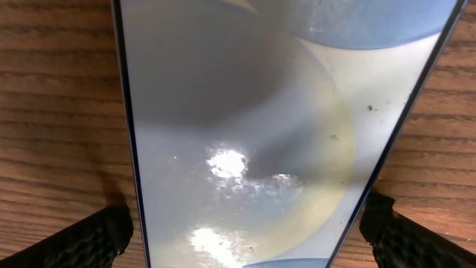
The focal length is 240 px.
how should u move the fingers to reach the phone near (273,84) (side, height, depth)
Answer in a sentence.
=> My fingers reach the phone near (273,84) once I move 0.010 m to the right, 0.056 m up and 0.006 m back.
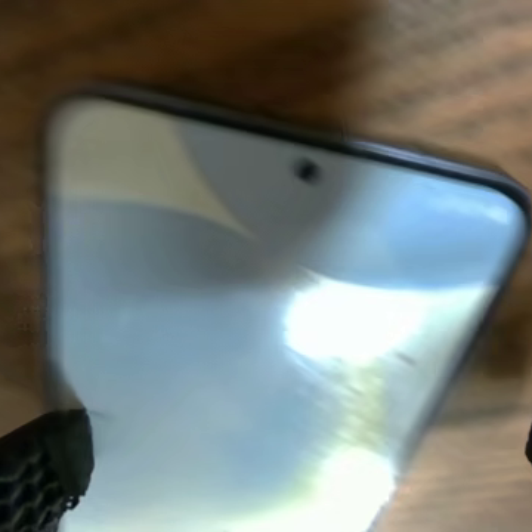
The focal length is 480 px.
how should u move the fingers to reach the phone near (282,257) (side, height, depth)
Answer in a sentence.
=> My fingers reach the phone near (282,257) once I move 0.001 m to the left, 0.036 m up and 0.007 m forward.
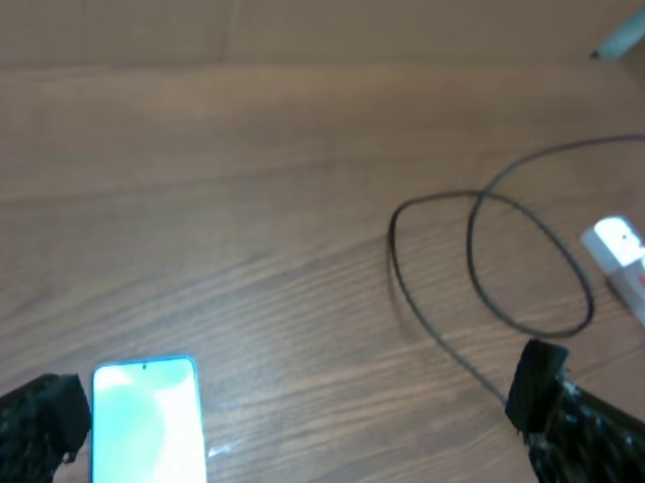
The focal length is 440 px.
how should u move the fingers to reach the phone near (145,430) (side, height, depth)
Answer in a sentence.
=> My fingers reach the phone near (145,430) once I move 0.097 m to the left, 0.184 m down and 0.149 m forward.
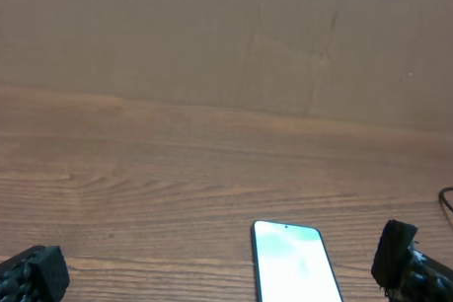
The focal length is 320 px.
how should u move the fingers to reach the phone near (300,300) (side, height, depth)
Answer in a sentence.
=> My fingers reach the phone near (300,300) once I move 0.078 m to the right, 0.165 m down and 0.119 m forward.
